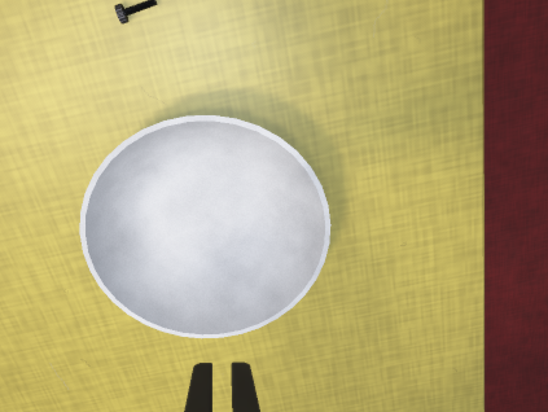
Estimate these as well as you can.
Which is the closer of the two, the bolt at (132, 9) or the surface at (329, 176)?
bolt at (132, 9)
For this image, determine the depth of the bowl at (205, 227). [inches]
12.2
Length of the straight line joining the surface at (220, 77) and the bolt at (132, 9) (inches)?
2.2
